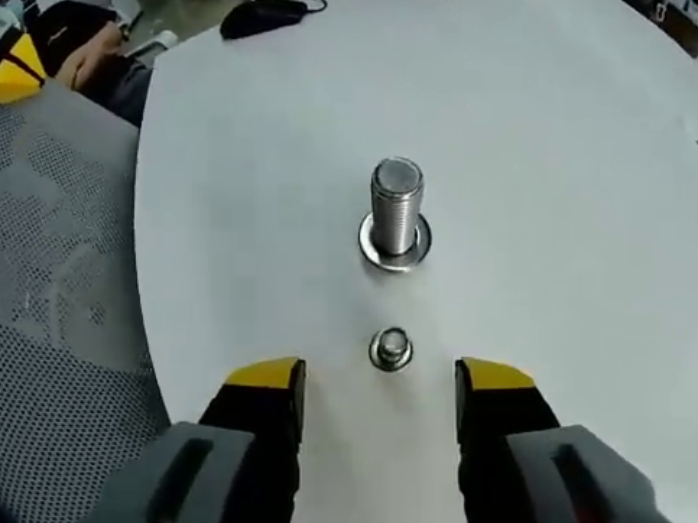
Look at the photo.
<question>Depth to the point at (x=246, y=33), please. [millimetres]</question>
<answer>281mm</answer>
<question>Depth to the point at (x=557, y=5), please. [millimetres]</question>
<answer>297mm</answer>
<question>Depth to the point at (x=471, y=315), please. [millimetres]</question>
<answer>152mm</answer>
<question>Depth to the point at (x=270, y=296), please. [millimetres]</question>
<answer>167mm</answer>
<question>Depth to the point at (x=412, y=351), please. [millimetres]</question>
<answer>147mm</answer>
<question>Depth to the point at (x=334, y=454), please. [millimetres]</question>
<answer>134mm</answer>
